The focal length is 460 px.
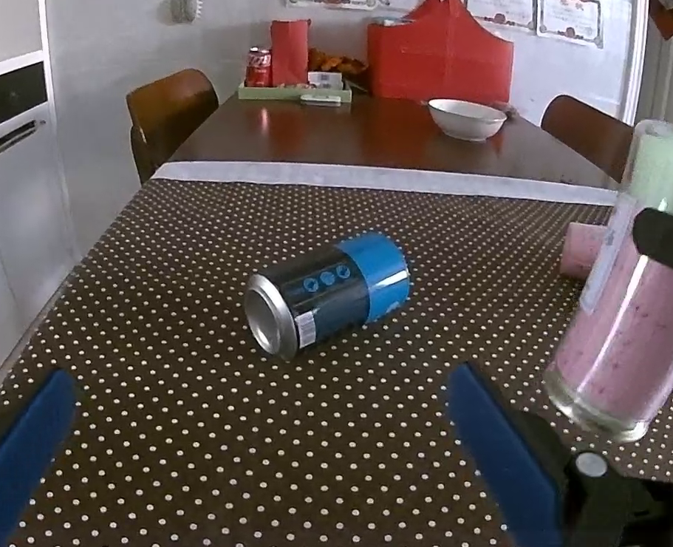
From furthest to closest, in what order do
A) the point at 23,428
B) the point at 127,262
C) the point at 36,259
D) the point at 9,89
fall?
the point at 36,259, the point at 9,89, the point at 127,262, the point at 23,428

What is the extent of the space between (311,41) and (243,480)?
1343 millimetres

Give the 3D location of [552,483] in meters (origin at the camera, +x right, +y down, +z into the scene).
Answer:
(0.042, 0.039, 0.071)

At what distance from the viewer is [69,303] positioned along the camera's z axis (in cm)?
34.8

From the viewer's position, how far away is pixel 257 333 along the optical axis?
335 mm

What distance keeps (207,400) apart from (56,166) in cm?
153.0

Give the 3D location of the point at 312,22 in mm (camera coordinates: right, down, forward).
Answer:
(-52, -773, 1257)

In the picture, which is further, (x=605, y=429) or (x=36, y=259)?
(x=36, y=259)

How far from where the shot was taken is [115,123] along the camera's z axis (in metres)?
1.384

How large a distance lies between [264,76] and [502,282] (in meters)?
0.979

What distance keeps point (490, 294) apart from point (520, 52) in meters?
1.265

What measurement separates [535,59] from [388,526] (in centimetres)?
155.0

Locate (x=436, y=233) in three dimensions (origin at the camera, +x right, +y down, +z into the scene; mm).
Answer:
(117, -44, 521)

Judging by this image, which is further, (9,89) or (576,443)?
(9,89)

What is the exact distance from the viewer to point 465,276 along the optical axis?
451 millimetres

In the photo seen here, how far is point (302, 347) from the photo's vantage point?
0.308 m

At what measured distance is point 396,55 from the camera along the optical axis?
1.139 m

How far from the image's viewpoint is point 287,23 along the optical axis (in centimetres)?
111.9

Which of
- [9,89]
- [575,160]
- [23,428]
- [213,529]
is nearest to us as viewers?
[23,428]

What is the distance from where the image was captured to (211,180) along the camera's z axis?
60.7 centimetres

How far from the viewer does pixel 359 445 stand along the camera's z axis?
27.3 centimetres

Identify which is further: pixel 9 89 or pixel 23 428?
pixel 9 89

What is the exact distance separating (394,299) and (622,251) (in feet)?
0.657
